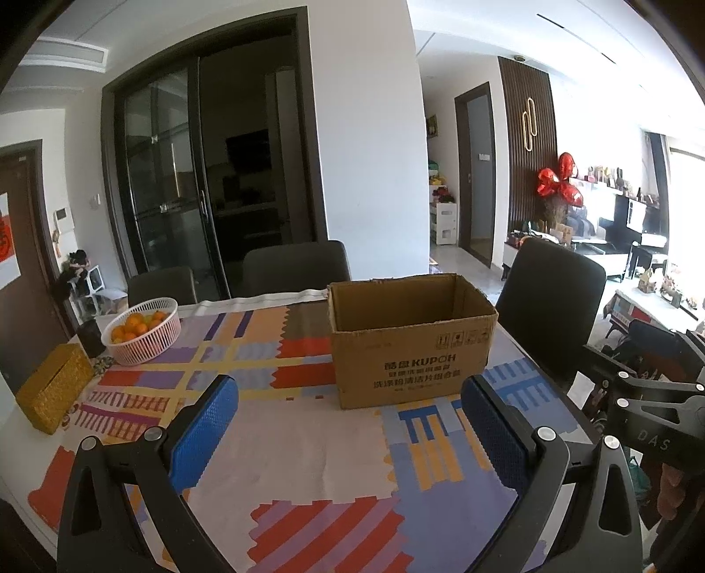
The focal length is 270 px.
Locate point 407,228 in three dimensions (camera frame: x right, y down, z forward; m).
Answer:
(0.335, -0.414, 1.504)

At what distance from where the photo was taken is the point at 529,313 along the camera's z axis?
29.64 inches

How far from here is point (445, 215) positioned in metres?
3.433

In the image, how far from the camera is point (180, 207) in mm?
1460

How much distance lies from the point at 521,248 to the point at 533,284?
14.2cm

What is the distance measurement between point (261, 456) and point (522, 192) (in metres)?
2.820

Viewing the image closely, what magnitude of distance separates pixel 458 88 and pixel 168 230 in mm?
3536

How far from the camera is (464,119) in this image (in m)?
2.734

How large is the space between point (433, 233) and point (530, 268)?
10.303 feet

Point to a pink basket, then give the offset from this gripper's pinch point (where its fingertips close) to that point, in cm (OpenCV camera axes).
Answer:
(143, 333), offset (-50.2, 4.8, 39.0)

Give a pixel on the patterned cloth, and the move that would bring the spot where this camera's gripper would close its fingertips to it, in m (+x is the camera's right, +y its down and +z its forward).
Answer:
(309, 520), offset (-0.047, 0.222, 0.105)

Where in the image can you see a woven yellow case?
[55, 392]

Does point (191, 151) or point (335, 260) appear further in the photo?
point (191, 151)

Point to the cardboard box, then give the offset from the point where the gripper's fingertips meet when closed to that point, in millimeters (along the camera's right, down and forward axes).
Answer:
(412, 348), offset (82, 29, 210)

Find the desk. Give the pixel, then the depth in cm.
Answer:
(287, 450), 33.3 cm

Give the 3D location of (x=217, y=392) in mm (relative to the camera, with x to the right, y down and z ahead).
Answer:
(-52, 36, 93)

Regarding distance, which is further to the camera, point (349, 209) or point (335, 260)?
point (349, 209)

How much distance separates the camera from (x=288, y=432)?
36.2cm

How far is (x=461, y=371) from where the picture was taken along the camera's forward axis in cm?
37.1

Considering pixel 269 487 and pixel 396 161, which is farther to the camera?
pixel 396 161

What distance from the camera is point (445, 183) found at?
3583mm

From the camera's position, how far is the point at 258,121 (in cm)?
144.9
